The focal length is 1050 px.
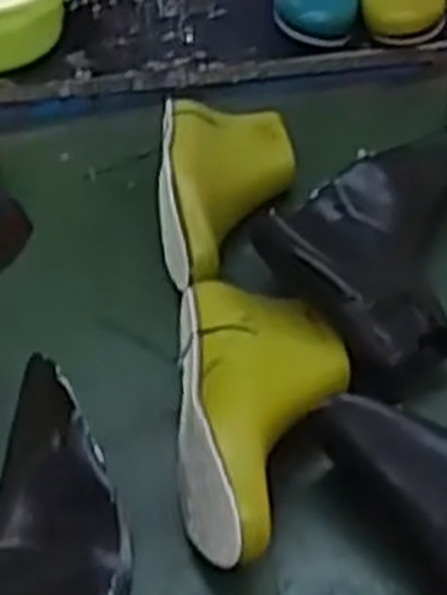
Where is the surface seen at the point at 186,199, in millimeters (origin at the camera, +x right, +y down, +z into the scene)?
(-27, -72, 774)

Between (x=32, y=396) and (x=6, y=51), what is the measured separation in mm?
469

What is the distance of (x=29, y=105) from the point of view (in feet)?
3.286

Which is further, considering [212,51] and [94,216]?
[212,51]

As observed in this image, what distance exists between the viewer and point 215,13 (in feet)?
3.576

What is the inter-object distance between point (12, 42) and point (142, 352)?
1.403ft

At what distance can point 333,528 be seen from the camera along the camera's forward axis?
2.091ft

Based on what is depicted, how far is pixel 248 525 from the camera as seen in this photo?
56.6cm

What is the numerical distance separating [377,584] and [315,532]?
0.174 feet

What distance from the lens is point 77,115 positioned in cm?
100.2

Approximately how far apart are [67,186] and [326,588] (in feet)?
1.477

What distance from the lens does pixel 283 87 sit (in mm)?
1033

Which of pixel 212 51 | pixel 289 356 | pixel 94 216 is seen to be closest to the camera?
pixel 289 356

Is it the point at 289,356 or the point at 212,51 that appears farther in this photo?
the point at 212,51

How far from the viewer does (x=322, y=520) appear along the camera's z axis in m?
0.642

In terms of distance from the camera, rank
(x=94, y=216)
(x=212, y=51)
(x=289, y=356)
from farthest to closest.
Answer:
(x=212, y=51) → (x=94, y=216) → (x=289, y=356)

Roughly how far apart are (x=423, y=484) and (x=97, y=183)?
17.58 inches

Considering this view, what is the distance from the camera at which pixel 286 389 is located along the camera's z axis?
652 mm

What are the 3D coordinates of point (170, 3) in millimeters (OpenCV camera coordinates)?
(-57, -313, 1130)

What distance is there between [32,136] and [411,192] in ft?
1.178

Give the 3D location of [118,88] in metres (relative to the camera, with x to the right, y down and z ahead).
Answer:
(-0.101, -0.201, 1.012)

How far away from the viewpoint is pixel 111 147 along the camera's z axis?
964 millimetres
